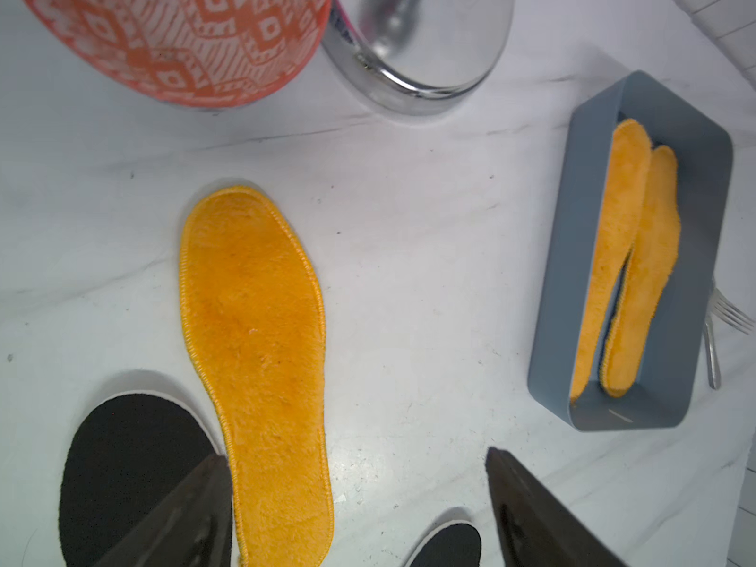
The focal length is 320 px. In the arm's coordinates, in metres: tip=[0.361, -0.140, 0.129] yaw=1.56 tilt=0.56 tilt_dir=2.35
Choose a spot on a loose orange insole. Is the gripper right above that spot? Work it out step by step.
Loose orange insole: at (253, 344)
Where the gripper would land: (274, 358)
Offset right in the picture ≈ -0.011 m
Offset up in the picture ≈ 0.010 m
Picture right, in the arm's axes = (cos(yaw), sin(yaw)) = (cos(1.56), sin(1.56)) = (0.011, 1.000)
Picture up, in the arm's axes = (-sin(yaw), cos(yaw)) = (-1.000, 0.011)
Move = offset right × picture right + offset up × picture up = -0.011 × (0.011, 1.000) + 0.010 × (-1.000, 0.011) = (-0.010, -0.011) m
Target = tip + move = (0.361, -0.140) + (-0.010, -0.011) = (0.351, -0.151) m
Length of the move = √((-0.010)² + (-0.011)²) = 0.015 m
Lined up (within 0.02 m)? 0.015 < 0.02, so yes
